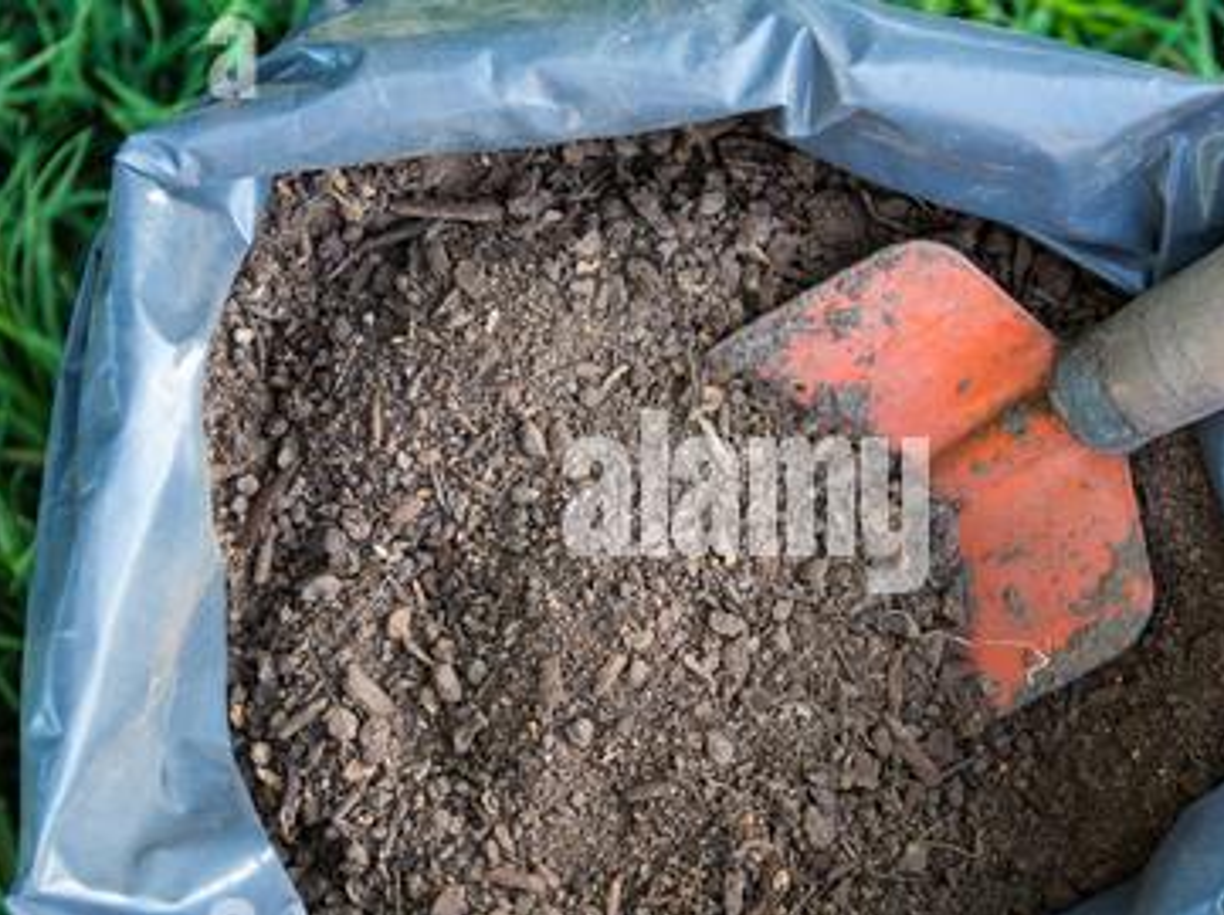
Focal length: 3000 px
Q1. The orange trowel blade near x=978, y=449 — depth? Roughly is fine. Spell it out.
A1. Seven hundred seven millimetres

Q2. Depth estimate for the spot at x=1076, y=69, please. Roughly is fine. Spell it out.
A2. Six hundred fifty-nine millimetres

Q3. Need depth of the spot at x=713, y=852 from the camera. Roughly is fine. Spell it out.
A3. Six hundred eighty-two millimetres

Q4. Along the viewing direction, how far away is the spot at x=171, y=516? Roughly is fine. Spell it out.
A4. Six hundred forty-seven millimetres

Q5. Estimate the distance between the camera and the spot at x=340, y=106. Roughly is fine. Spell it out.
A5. Six hundred forty-two millimetres

